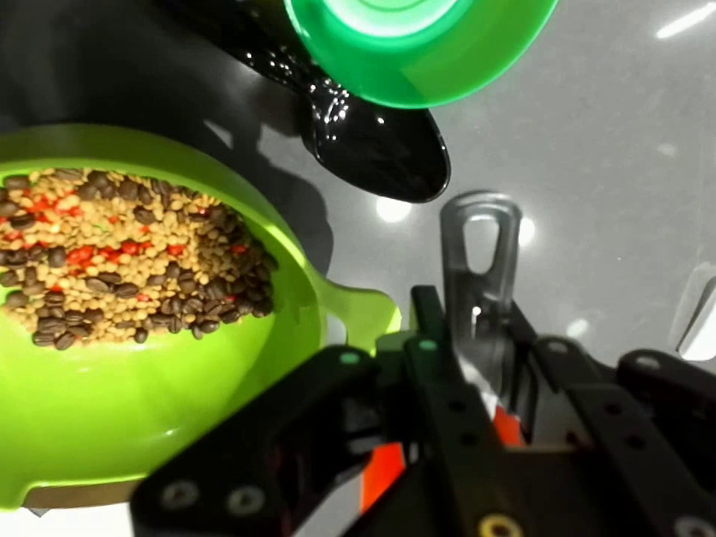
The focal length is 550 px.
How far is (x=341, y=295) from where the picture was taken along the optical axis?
23.4 centimetres

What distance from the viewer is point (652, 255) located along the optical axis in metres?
0.42

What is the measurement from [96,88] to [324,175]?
0.11m

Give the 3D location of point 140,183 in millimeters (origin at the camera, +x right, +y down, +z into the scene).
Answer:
(-99, -39, 251)

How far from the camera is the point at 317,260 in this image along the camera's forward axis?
1.069ft

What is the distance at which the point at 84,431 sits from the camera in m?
0.28

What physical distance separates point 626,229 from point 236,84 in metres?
0.29

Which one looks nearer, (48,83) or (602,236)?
(48,83)

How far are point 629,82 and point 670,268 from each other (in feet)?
0.62

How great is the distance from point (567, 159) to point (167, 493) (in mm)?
319

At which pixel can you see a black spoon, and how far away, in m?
(377, 145), 0.262 m

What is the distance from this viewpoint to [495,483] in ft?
0.25

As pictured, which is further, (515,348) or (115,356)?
(115,356)

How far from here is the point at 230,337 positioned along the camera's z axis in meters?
0.30

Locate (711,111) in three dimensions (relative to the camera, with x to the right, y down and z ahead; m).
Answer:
(0.229, -0.102, 0.352)

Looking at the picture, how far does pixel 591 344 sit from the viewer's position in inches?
18.50

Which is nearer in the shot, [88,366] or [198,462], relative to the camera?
[198,462]

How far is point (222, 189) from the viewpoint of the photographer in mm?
190
